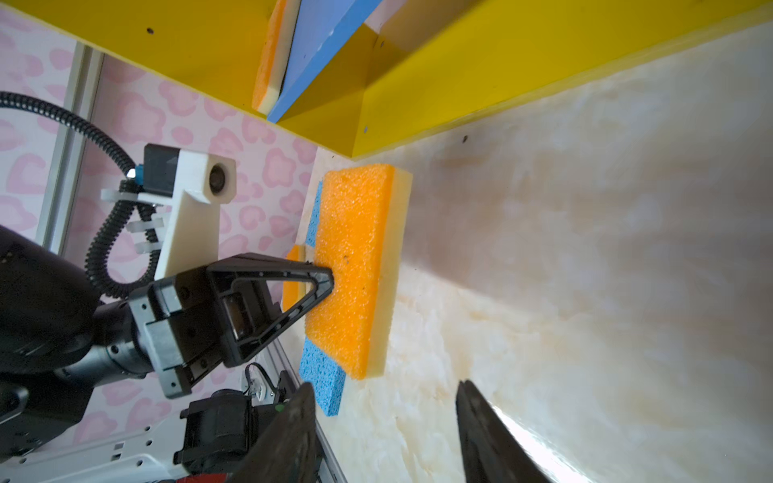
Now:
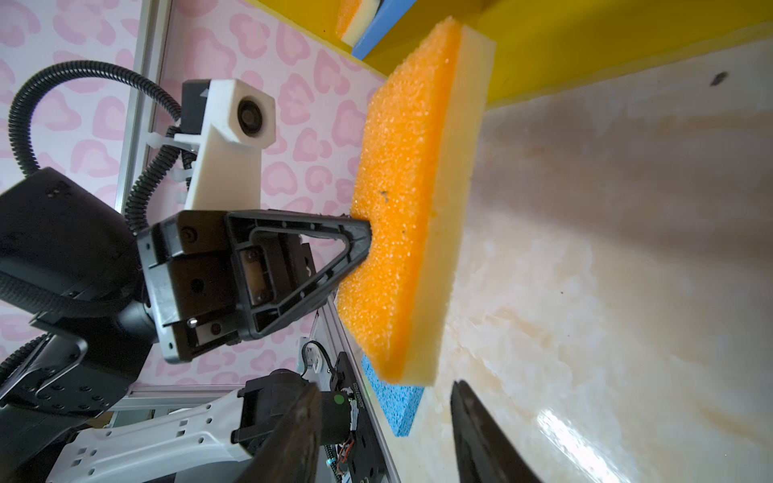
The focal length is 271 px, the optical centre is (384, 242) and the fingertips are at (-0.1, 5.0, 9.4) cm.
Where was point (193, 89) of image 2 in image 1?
[156, 154]
